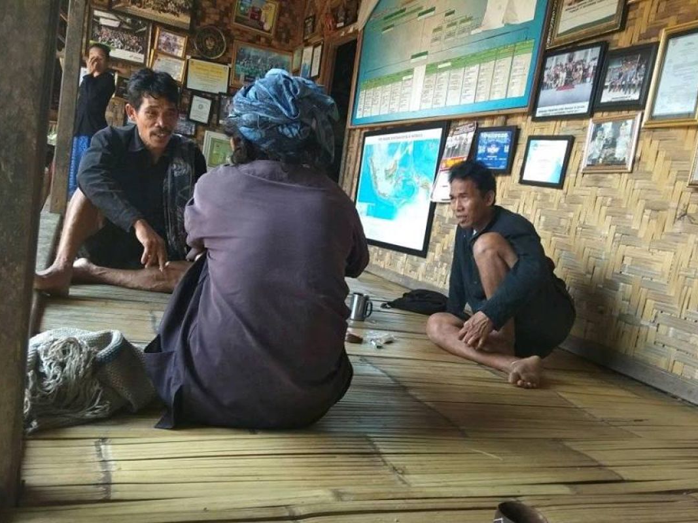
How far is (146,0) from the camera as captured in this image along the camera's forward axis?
21.4 ft

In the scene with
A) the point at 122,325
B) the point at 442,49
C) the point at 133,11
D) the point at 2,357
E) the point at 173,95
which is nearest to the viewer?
the point at 2,357

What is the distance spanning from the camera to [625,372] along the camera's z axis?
8.98 feet

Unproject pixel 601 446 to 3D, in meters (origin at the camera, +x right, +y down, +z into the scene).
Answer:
(0.75, 0.55, 1.74)

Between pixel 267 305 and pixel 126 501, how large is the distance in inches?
20.8

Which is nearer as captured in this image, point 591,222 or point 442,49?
point 591,222

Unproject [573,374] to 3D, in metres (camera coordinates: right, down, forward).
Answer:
(1.01, 0.51, 2.62)

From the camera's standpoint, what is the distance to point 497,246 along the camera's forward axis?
257cm

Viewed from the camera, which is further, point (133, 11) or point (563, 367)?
point (133, 11)

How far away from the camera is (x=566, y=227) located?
314 cm

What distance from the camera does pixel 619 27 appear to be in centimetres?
291

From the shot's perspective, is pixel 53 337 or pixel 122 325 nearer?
pixel 53 337

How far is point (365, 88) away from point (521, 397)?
12.8ft

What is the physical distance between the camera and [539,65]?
3.42 metres

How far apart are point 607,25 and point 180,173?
227 cm

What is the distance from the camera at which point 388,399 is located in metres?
1.89

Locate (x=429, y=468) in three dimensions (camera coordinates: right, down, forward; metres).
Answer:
(0.20, 0.51, 1.43)

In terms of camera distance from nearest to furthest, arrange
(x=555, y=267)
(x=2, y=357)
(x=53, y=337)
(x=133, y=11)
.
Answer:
(x=2, y=357) < (x=53, y=337) < (x=555, y=267) < (x=133, y=11)

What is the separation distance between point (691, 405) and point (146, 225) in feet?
7.74

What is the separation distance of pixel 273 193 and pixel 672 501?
124 cm

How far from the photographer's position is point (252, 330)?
1441 mm

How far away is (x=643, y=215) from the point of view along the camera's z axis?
271 cm

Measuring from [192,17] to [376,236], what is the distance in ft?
12.2
